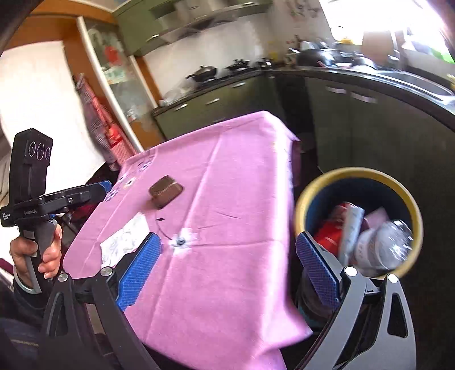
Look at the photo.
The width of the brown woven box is 6.4 centimeters.
